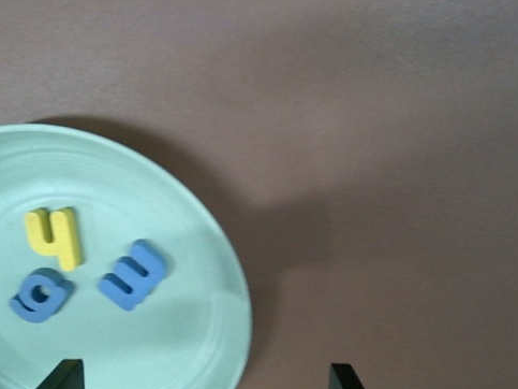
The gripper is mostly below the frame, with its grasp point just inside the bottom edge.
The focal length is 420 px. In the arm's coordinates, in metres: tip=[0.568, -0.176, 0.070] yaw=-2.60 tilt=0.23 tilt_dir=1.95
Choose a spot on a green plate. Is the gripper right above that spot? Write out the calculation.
Green plate: at (164, 361)
Spot straight below the gripper: (219, 304)
Offset right in the picture ≈ -0.035 m
Offset up in the picture ≈ -0.043 m
Picture right, in the arm's axes = (cos(yaw), sin(yaw)) = (cos(-2.60), sin(-2.60)) = (-0.857, -0.516)
Picture up, in the arm's axes = (-sin(yaw), cos(yaw)) = (0.516, -0.857)
Move = offset right × picture right + offset up × picture up = -0.035 × (-0.857, -0.516) + (-0.043) × (0.516, -0.857) = (0.008, 0.055) m
New position = tip + move = (0.568, -0.176) + (0.008, 0.055) = (0.576, -0.121) m
Distance to move = √(0.008² + 0.055²) = 0.056 m
Lined up (within 0.02 m)? 0.056 ≥ 0.02, so no
